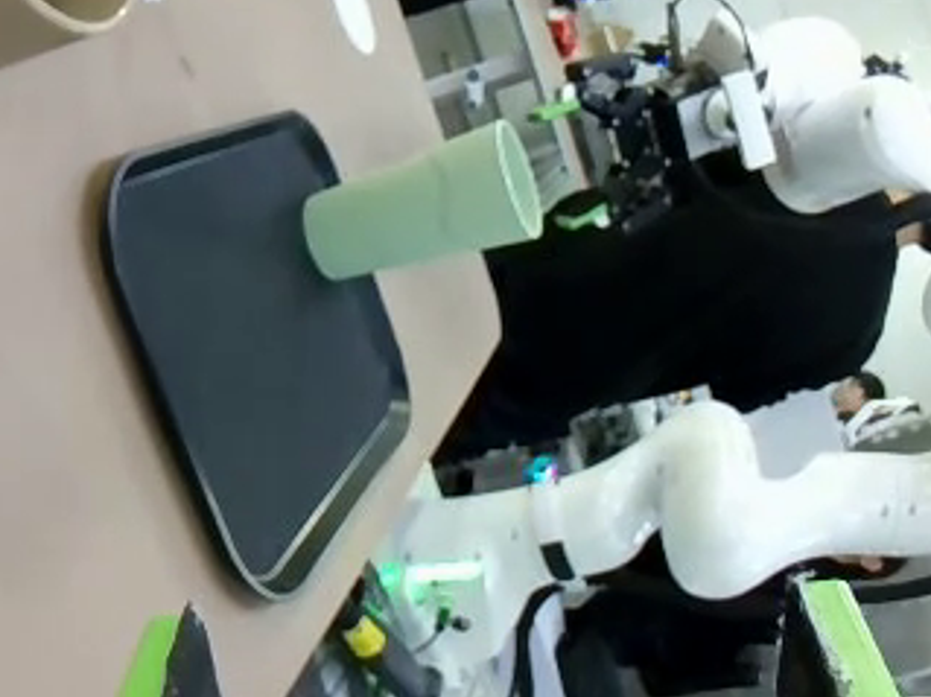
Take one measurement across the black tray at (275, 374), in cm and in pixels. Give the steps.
Physical size ≈ 26.2 cm
Edges: (190, 141), (333, 536)
Apparent size = √((333 - 190)² + (536 - 141)²) = 420 px
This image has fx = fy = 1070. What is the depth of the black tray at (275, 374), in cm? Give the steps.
Distance from the camera = focal length × physical size / apparent size = 1070 × 26.2 / 420 = 66.7 cm
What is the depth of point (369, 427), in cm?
77.8
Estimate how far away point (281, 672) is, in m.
0.564
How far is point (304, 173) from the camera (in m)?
0.795
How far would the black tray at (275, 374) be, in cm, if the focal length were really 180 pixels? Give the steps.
Distance from the camera = focal length × physical size / apparent size = 180 × 26.2 / 420 = 11.2 cm
